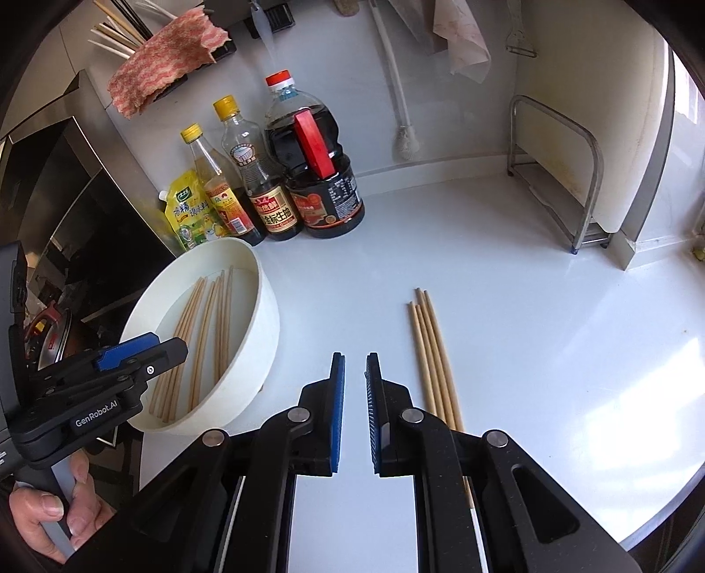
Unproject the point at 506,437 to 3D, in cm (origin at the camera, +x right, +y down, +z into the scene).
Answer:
(4.5, 4.0, 6.3)

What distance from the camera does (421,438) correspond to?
6.8 centimetres

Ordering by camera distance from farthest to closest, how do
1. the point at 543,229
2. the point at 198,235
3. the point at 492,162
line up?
the point at 198,235
the point at 492,162
the point at 543,229

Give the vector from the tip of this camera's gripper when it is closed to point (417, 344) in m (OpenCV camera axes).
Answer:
(0.065, 0.010, 0.147)

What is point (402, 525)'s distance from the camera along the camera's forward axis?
0.572 ft

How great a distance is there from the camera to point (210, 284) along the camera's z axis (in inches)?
15.50

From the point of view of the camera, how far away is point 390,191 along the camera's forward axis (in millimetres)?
451

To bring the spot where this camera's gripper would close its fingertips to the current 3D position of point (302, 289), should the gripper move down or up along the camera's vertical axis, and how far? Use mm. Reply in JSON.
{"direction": "up", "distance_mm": 52}

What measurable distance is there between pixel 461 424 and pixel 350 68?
0.467 m

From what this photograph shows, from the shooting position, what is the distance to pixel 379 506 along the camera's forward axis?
7.51 inches

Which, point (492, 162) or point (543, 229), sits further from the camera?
point (492, 162)

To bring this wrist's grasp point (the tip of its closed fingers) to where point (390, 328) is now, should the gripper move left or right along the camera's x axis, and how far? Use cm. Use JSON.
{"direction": "right", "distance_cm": 3.9}

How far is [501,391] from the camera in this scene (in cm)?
22.2

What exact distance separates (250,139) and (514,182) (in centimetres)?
43.9

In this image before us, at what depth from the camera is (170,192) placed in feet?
1.345

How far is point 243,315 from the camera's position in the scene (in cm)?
33.4

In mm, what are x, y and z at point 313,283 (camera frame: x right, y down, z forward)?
(-56, -23, 368)

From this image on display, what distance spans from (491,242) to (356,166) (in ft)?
0.832

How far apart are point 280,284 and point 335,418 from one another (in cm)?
32.5

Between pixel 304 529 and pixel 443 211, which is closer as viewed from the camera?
pixel 304 529

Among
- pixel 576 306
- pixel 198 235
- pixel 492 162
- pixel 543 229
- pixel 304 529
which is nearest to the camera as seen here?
pixel 304 529

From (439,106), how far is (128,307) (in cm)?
79.3

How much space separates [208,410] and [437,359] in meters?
0.229

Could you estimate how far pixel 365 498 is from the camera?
198 millimetres

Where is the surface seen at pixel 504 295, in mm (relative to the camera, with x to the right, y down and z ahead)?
(174, -6, 280)

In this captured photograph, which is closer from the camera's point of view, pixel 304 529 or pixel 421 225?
pixel 304 529

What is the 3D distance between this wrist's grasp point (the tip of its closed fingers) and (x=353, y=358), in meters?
0.160
